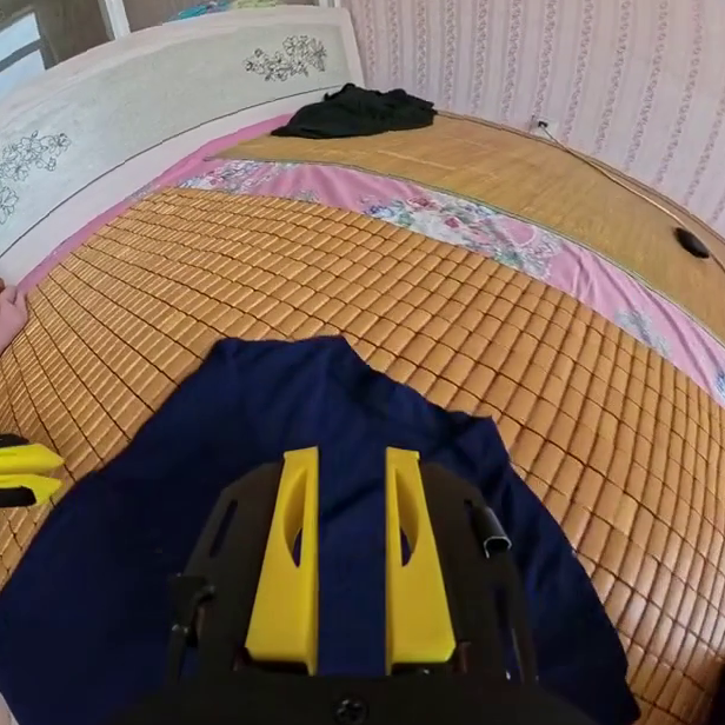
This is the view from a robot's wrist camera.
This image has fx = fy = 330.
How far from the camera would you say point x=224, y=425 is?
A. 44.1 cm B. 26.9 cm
B.
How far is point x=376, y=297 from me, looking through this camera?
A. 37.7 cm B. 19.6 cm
A.
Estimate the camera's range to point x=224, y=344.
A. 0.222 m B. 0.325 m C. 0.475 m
B.
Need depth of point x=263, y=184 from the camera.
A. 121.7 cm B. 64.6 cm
B.
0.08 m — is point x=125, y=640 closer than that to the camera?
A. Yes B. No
B.
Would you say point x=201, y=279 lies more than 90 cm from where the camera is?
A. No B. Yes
A.
